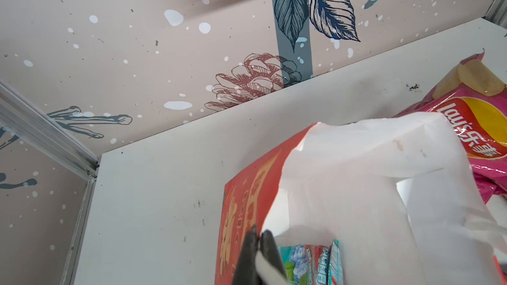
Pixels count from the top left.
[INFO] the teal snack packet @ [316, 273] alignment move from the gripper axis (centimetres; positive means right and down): (+7, +19)
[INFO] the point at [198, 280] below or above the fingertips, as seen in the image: below
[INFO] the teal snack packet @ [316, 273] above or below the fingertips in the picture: below
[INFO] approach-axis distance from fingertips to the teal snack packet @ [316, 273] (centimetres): 9
